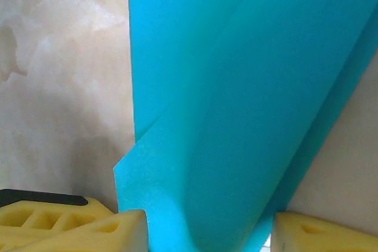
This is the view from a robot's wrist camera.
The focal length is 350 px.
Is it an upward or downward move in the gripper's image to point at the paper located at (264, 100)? Direction: up.
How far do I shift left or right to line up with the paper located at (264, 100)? About 1.1 centimetres to the right.
